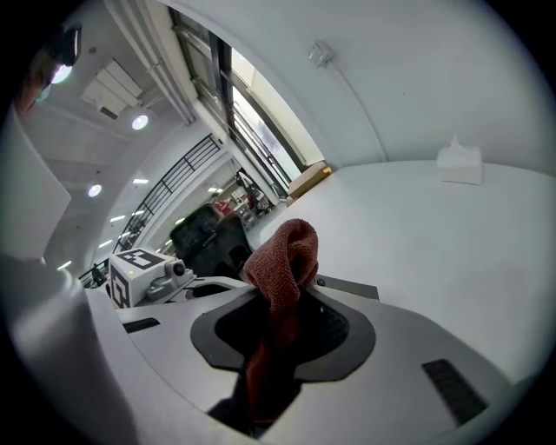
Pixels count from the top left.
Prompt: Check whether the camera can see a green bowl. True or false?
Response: false

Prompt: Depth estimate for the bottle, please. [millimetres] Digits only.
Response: no bottle in this image

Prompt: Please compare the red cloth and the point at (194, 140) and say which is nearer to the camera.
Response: red cloth

